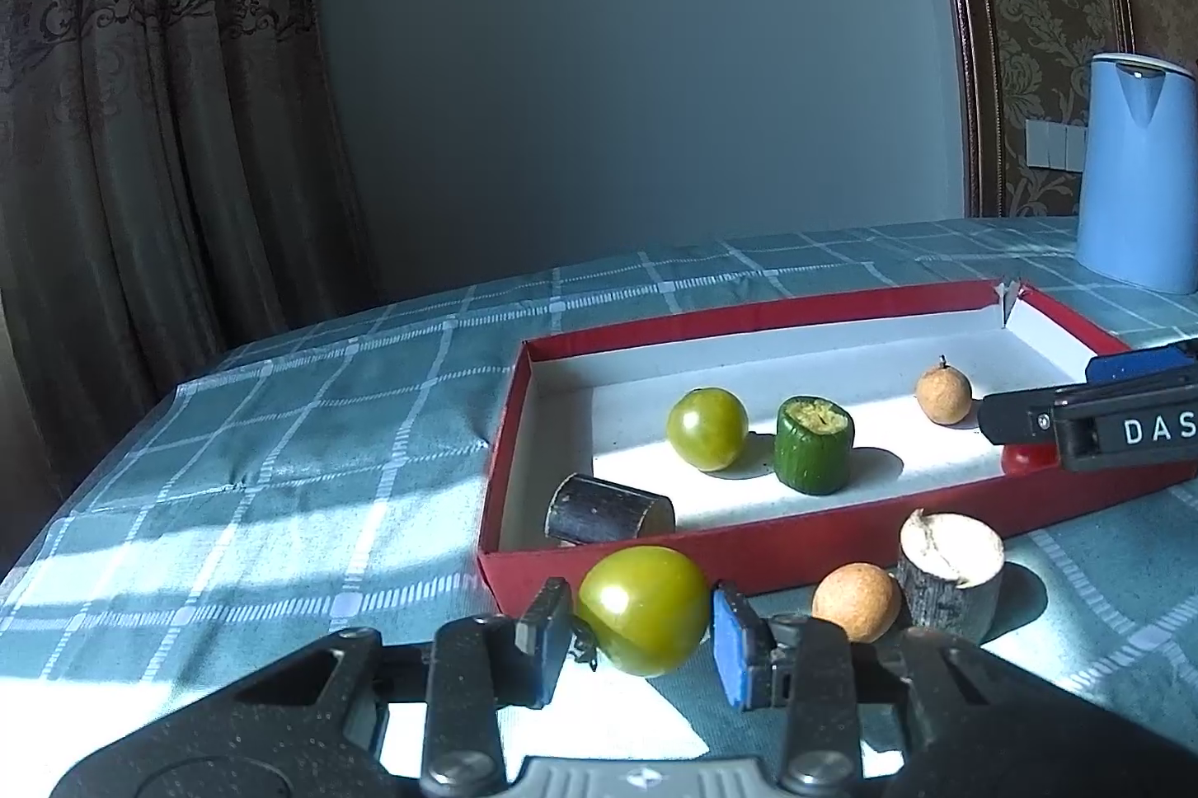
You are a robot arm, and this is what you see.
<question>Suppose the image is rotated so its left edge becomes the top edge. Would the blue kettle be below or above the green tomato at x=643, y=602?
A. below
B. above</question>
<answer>A</answer>
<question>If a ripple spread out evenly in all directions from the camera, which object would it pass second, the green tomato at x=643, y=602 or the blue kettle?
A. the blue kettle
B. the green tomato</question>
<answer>A</answer>
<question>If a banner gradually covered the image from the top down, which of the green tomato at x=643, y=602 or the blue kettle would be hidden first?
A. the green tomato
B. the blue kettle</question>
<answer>B</answer>
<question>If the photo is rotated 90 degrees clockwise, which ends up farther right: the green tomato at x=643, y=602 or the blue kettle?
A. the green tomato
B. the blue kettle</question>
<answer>B</answer>
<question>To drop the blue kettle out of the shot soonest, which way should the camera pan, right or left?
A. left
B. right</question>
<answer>A</answer>
